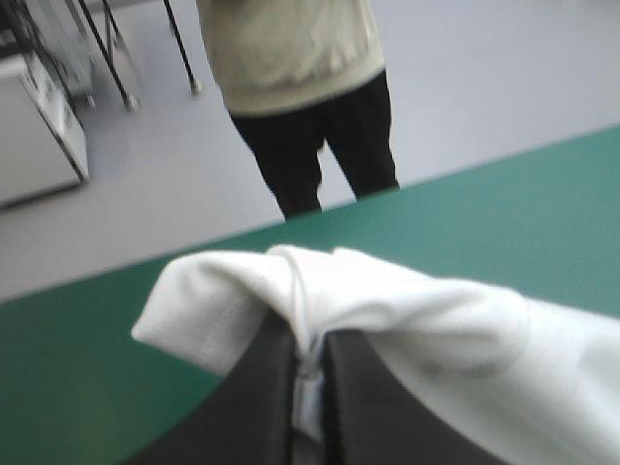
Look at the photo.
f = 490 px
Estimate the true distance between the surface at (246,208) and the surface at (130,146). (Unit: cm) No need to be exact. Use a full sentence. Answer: The distance from the surface at (246,208) to the surface at (130,146) is 83cm.
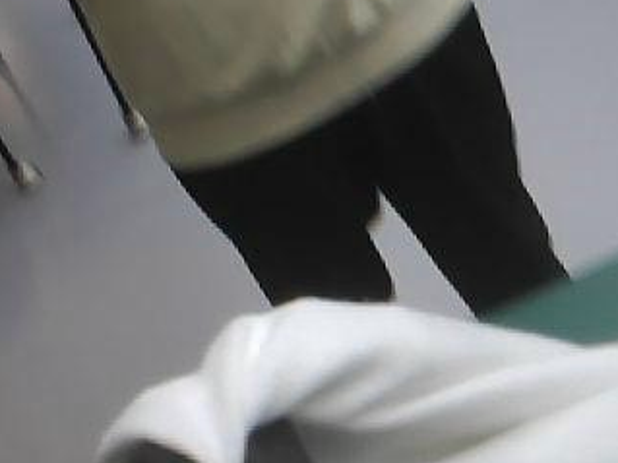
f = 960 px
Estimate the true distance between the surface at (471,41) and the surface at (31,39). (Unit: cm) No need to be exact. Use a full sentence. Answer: The distance from the surface at (471,41) to the surface at (31,39) is 278cm.
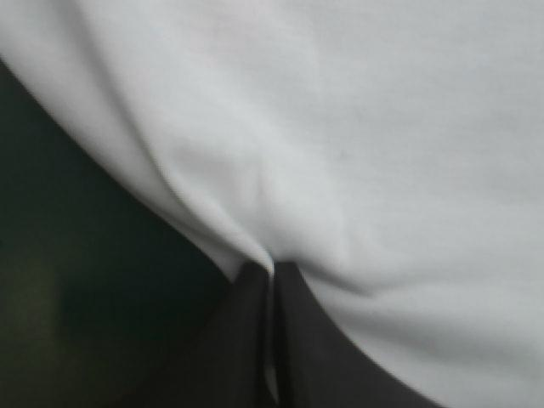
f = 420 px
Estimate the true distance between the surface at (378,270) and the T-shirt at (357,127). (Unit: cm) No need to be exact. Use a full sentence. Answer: The distance from the surface at (378,270) to the T-shirt at (357,127) is 4cm.
